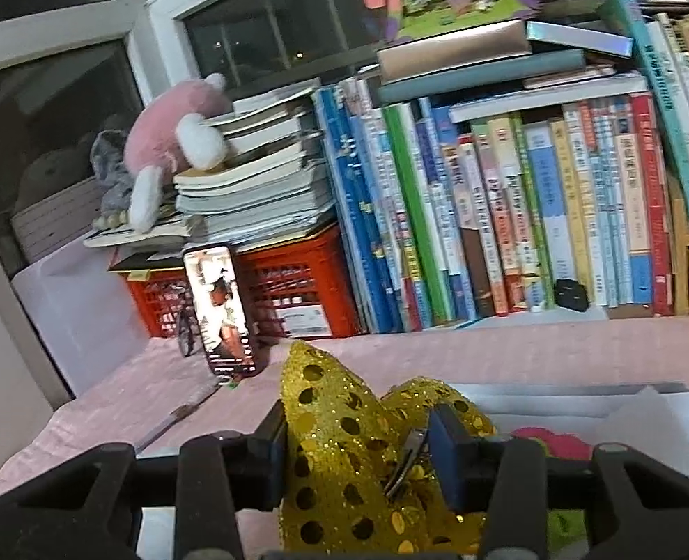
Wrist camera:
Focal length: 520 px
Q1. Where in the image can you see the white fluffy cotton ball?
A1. The camera can't see the white fluffy cotton ball from here.

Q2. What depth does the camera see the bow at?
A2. 12.0 cm

